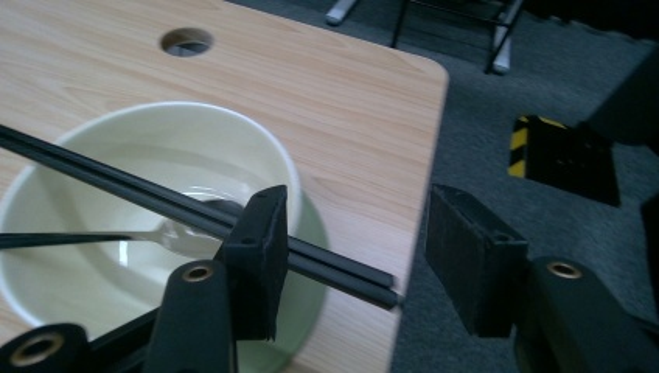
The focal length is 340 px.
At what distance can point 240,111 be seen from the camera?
28.1 centimetres

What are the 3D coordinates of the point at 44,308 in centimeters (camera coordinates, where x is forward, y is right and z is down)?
(12.3, -10.4, 4.5)

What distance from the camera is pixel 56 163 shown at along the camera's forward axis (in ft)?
0.480

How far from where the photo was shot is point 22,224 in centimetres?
13.9

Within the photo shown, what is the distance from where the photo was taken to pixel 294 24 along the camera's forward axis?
364mm

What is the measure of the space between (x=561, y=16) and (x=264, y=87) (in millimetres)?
2143

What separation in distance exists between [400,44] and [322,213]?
1493 mm

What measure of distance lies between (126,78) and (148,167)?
147 millimetres

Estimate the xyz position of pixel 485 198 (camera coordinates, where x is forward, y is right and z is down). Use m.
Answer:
(1.092, 0.508, 0.039)

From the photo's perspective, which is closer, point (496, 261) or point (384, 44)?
point (496, 261)

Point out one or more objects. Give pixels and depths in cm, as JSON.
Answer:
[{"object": "bowl", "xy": [76, 303], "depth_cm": 14.0}]

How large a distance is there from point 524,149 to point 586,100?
1.714ft

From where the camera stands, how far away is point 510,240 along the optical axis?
70 mm

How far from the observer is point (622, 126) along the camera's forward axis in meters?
1.010

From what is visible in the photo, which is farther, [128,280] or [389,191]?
[389,191]

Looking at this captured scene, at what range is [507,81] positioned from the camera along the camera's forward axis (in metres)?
1.463

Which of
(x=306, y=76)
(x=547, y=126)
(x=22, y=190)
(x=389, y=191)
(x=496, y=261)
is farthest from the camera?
(x=547, y=126)

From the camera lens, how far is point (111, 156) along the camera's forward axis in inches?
6.89
